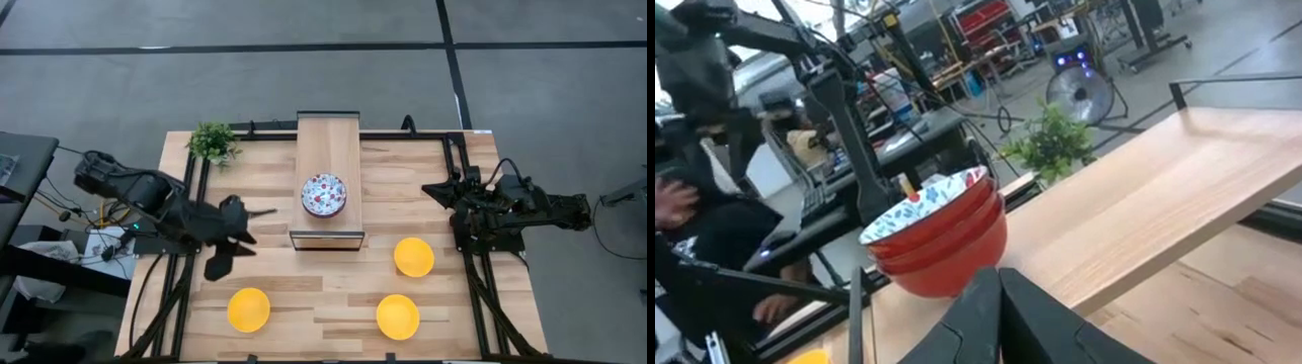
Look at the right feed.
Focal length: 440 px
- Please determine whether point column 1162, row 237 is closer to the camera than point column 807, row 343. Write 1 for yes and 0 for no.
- 1
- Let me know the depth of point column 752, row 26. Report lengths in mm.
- 626 mm.
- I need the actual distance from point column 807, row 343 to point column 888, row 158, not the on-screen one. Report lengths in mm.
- 603 mm.
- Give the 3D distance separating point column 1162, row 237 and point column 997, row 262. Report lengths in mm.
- 121 mm.
